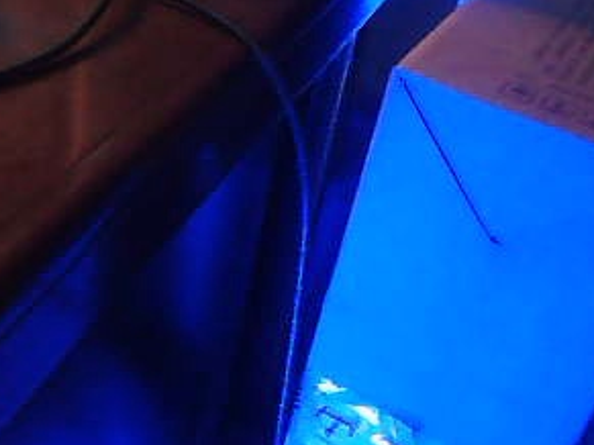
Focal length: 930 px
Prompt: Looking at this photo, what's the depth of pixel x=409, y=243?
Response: approximately 364 mm

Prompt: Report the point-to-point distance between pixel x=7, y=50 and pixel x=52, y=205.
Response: approximately 99 mm

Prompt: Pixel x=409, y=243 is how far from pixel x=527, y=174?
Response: approximately 56 mm

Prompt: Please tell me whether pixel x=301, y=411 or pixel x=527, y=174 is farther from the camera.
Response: pixel x=301, y=411

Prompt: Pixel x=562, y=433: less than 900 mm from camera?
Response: yes

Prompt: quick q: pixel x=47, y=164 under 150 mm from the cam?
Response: no

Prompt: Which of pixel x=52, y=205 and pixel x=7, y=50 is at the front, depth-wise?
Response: pixel x=52, y=205

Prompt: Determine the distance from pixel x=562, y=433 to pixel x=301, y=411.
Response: approximately 118 mm

